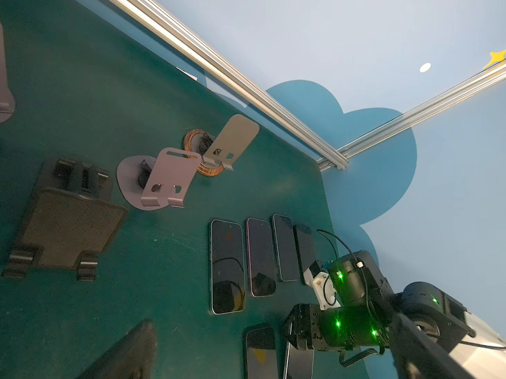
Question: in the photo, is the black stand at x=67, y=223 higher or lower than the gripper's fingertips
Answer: higher

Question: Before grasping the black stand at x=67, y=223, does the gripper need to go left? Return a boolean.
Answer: true

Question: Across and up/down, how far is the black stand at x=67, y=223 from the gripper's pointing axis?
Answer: left: 17.8 cm / down: 2.6 cm

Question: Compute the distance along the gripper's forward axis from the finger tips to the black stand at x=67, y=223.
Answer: roughly 11.3 cm

